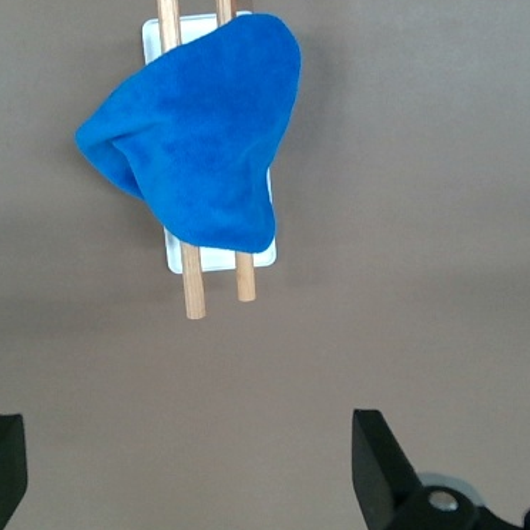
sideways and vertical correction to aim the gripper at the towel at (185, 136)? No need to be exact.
Left: 18 mm, up: 96 mm
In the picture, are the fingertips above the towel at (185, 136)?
No
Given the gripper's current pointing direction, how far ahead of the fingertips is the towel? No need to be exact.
229 mm
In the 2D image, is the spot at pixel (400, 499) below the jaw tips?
Yes
